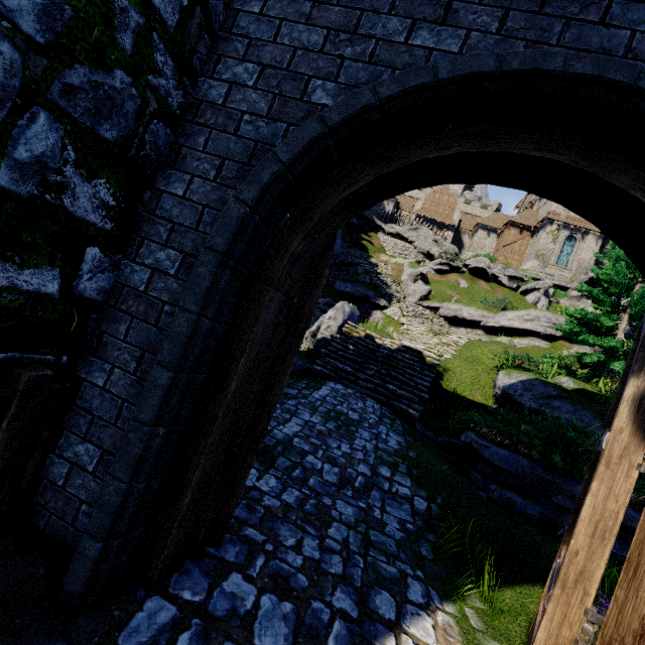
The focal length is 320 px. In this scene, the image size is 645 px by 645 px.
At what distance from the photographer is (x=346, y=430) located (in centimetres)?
671

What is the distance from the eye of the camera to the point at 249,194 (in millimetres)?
1946

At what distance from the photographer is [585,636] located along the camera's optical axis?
2.13m

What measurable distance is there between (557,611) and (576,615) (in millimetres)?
106

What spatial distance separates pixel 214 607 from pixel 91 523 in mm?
1029

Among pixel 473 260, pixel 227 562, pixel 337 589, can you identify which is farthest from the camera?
pixel 473 260

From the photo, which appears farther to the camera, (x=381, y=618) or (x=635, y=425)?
(x=381, y=618)

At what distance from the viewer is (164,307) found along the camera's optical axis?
7.43 feet

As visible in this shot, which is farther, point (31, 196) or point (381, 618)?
point (381, 618)

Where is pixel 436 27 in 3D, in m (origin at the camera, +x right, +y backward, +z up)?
(0.76, -2.14, 1.95)

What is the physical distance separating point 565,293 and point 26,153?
39.1 metres

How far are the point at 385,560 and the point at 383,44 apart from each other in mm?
4625

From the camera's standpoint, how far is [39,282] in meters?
1.88

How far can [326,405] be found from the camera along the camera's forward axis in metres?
7.75

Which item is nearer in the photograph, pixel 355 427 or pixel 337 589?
pixel 337 589

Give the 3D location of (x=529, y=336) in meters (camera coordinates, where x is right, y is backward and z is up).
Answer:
(11.72, -18.25, -0.77)

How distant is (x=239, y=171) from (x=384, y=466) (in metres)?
5.29

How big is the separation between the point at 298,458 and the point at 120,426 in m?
3.30

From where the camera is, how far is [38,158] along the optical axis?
166 centimetres

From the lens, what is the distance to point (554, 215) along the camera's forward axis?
3722 cm

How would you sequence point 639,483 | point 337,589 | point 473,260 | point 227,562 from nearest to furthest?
point 227,562
point 337,589
point 639,483
point 473,260

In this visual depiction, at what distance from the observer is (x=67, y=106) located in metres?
1.69

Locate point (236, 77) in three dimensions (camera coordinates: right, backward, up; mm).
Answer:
(-629, -2355, 1792)
